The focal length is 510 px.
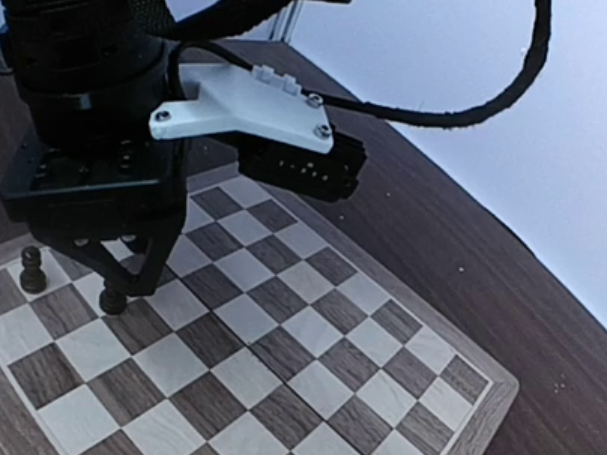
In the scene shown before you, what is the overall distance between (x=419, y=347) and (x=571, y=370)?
189 millimetres

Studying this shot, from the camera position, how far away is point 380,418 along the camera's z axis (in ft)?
0.897

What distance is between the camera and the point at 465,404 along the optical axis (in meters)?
0.302

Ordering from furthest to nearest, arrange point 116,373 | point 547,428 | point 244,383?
1. point 547,428
2. point 244,383
3. point 116,373

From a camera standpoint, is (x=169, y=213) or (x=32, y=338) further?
(x=32, y=338)

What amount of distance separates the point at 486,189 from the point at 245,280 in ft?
1.311

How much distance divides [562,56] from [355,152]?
0.426 m

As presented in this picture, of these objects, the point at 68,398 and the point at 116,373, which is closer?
the point at 68,398

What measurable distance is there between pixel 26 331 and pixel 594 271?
0.551 meters

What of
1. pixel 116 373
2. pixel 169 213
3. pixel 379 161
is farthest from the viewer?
pixel 379 161

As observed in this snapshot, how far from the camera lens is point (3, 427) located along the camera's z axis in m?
0.196

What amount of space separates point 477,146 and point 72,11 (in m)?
0.556

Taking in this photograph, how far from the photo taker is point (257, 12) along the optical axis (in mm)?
143

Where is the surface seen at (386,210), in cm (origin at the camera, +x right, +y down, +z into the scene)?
(8.2, -1.6, 49.5)

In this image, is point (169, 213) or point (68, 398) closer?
point (169, 213)

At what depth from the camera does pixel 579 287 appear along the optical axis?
52.7 centimetres

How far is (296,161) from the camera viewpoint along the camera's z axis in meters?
0.210

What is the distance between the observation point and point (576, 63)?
0.497m

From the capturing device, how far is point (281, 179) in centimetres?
21.5

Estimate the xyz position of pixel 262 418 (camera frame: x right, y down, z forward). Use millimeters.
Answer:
(-21, 98, 250)

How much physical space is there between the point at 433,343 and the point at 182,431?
185 mm

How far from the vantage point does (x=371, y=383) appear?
29.1 cm

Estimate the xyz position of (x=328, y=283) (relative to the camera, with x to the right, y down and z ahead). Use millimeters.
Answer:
(17, 38, 349)
